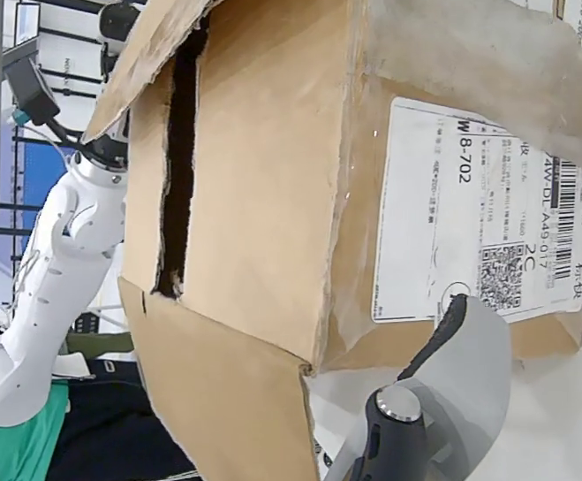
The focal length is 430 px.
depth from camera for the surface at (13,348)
Approx. 20.6 inches

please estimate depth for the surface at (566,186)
Approx. 9.2 inches

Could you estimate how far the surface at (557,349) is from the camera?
Approx. 9.1 inches

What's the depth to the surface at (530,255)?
Approx. 8.8 inches

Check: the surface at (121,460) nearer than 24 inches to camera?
No

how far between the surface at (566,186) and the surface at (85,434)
Approx. 39.9 inches

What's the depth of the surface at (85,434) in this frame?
Approx. 34.5 inches

